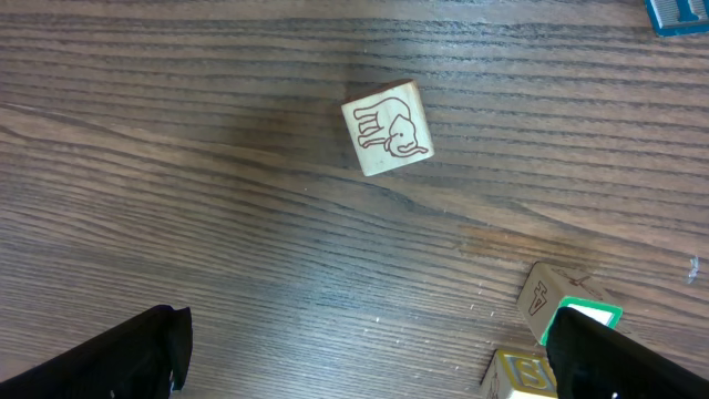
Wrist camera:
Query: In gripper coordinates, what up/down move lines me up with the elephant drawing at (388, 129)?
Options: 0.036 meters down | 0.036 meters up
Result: 0.036 meters up
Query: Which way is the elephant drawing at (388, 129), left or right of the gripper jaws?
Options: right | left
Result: right
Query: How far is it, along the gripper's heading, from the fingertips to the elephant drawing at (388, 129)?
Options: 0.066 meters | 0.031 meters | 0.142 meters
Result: 0.066 meters
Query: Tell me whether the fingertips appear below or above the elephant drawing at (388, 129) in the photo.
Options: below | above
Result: below
